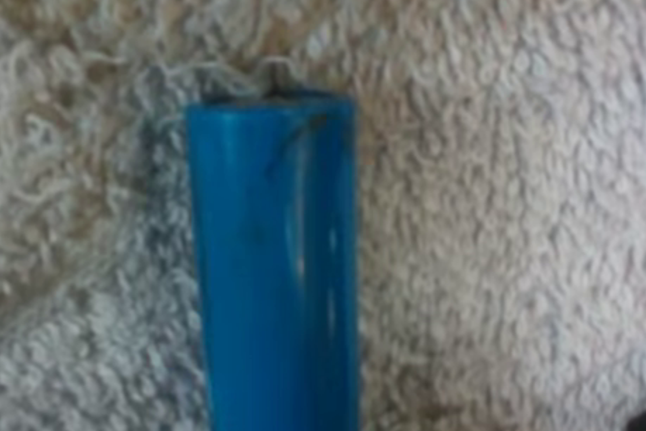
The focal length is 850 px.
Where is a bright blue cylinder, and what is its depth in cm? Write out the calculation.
Pixel: (279, 335)
Endpoints: (204, 355), (356, 351)
Apparent span = sqrt((356 - 204)**2 + (355 - 351)**2) = 152 px
Physical span ~ 1.5 cm
Depth = focal length * physical span / apparent span = 850 * 1.5 / 152 = 8.4 cm
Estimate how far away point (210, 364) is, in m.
0.084
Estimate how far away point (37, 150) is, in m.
0.100
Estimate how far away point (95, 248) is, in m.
0.104
